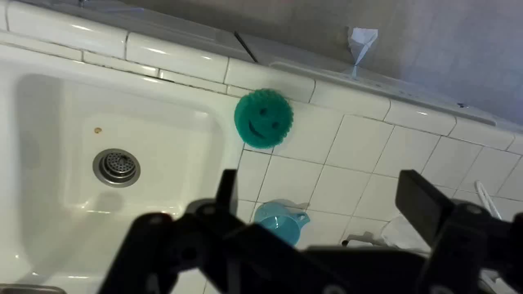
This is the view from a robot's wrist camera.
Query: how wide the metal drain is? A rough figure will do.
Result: 11 centimetres.
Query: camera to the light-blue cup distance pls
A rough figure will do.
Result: 59 centimetres.
